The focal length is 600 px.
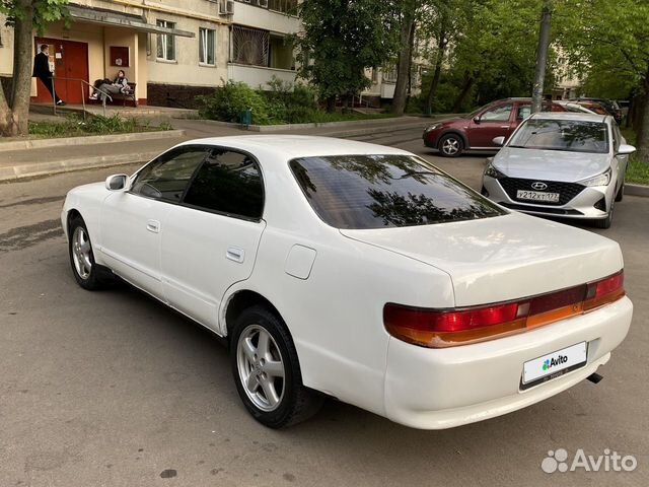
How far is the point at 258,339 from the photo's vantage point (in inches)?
131

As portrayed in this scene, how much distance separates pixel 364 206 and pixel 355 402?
110 centimetres

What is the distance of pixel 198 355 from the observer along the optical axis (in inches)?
164

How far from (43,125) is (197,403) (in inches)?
555

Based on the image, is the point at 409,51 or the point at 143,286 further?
the point at 409,51

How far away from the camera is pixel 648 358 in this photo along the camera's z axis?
4352 millimetres

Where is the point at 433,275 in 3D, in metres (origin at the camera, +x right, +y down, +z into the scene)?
(0.46, 0.13, 2.52)

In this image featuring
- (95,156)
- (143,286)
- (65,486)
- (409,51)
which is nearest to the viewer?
(65,486)

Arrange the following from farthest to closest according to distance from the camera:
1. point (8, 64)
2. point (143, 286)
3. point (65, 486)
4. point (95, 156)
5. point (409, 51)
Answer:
point (409, 51), point (8, 64), point (95, 156), point (143, 286), point (65, 486)

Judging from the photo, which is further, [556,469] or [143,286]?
[143,286]

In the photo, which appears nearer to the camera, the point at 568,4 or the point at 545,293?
the point at 545,293

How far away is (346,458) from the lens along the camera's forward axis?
304 centimetres

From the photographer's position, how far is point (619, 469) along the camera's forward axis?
302 cm

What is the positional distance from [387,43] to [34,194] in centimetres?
1773

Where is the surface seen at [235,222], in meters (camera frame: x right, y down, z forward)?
(-0.51, -0.12, 3.48)

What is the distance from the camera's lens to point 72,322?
4.67 meters

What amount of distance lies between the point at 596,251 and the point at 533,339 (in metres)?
0.69

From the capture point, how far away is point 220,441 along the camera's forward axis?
314cm

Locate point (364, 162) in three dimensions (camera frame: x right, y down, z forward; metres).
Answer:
(0.25, -0.51, 3.79)

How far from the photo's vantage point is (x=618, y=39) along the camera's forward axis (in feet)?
44.5

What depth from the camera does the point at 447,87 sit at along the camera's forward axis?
143 ft

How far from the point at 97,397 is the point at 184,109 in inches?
883

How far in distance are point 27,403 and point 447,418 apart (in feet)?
7.82
